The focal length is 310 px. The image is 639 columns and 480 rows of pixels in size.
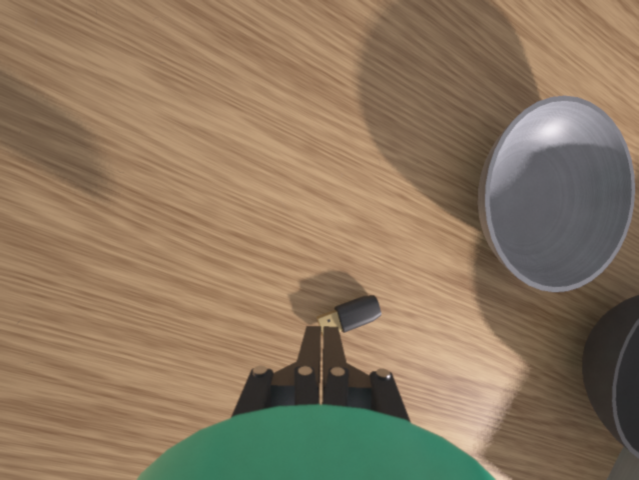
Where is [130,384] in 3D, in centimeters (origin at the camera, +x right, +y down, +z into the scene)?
(-9.8, 7.5, 16.3)

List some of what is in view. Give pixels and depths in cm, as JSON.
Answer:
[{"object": "bowl", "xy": [557, 194], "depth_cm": 22.2}, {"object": "plug", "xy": [351, 314], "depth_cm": 18.1}]

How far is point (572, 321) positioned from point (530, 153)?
0.133 metres

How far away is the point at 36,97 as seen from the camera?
144mm

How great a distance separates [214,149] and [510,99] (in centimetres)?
19.6

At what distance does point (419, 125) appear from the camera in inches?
7.69

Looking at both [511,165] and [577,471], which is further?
[577,471]

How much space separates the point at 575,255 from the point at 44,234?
1.020 ft

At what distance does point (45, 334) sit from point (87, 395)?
3.7 cm

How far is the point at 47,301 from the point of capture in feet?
0.496

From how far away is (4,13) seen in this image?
13.9 centimetres

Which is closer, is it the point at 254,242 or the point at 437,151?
the point at 254,242

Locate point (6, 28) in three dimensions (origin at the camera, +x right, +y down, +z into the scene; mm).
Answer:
(-140, -94, 140)

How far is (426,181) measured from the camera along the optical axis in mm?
199

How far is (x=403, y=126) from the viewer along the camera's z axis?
0.632ft

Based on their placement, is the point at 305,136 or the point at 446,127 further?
the point at 446,127

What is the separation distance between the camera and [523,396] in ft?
0.762

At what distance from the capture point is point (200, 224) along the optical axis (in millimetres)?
166
